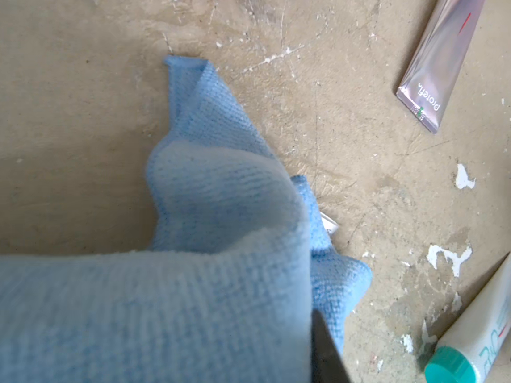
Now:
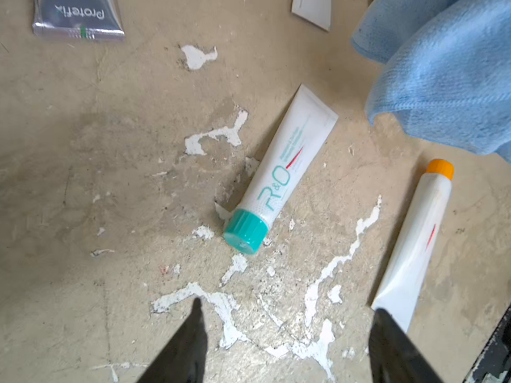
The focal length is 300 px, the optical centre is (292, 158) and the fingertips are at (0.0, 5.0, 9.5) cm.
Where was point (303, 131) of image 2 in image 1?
[509, 305]
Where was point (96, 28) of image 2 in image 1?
[427, 114]
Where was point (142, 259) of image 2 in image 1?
[365, 335]
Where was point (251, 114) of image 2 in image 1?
[473, 255]
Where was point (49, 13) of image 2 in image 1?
[412, 86]
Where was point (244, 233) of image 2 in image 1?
[459, 377]
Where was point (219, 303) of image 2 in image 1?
out of view
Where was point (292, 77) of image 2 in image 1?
[507, 240]
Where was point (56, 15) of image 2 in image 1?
[414, 89]
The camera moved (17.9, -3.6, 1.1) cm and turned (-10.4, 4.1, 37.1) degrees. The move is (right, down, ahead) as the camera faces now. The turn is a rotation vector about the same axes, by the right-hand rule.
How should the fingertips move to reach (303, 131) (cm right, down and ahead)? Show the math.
Match in image 1: (509, 305)
Lens distortion: small
With the camera's turn undone = (509, 305) rotated by (10.4, -4.1, -37.1) degrees = (498, 102)
Shift in x = 498 − 303 = 195 px
Pixels from centre = 498 − 292 = 206 px
Depth = (focal length × move right − pixels from centre × move ahead) / shift = (300 × 17.9 − 206 × 1.1) / 195 = (5370 − 226.6) / 195 = 5143.4 / 195 = 26.4 cm
Right of the camera ≈ 1.0 cm
Down from the camera ≈ -2.2 cm
From the fingertips = (right, down, depth) − fingertips = (1.0, -2.2, 26.4) − (0.0, 5.0, 9.5) = (1.0, -7.2, 16.9) cm
Would the fingertips close on that exact spot? no
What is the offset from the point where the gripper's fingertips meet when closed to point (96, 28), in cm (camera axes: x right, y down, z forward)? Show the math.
Match in image 1: (427, 114)
Lens distortion: small
With the camera's turn undone = (427, 114) rotated by (10.4, -4.1, -37.1) degrees = (338, -9)
Shift in x = 338 − 96 = 242 px
Pixels from centre = 338 − 292 = 46 px
Depth = (focal length × move right − pixels from centre × move ahead) / shift = (300 × 17.9 − 46 × 1.1) / 242 = (5370 − 50.6) / 242 = 5319.4 / 242 = 22.0 cm
Right of the camera ≈ -14.4 cm
Down from the camera ≈ -9.0 cm
From the fingertips = (right, down, depth) − fingertips = (-14.4, -9.0, 22.0) − (0.0, 5.0, 9.5) = (-14.4, -14.0, 12.5) cm
Would the fingertips close on that exact spot? no
